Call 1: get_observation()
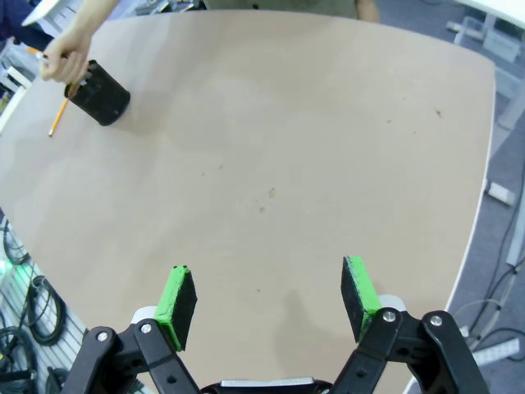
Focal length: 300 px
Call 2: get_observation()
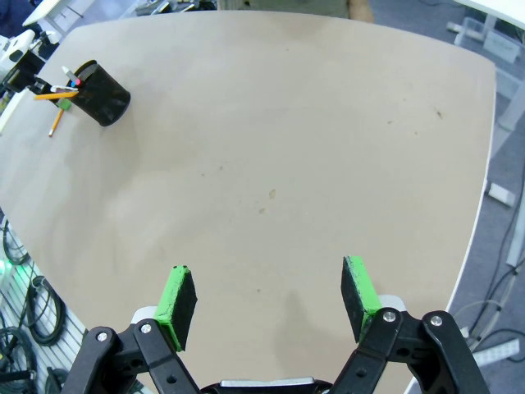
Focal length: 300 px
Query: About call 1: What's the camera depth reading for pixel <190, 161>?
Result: 15.2 inches
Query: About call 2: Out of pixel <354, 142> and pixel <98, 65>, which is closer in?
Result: Pixel <354, 142>
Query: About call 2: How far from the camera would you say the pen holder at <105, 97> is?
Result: 16.9 inches
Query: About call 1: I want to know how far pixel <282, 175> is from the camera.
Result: 13.4 inches
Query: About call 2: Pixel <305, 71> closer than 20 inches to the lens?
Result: Yes
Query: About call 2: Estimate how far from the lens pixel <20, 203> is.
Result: 20.1 inches
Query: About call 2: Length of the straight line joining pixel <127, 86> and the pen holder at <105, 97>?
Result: 3.2 inches
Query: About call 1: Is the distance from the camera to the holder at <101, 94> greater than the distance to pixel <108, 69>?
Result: No
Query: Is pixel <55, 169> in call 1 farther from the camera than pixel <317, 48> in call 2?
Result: Yes
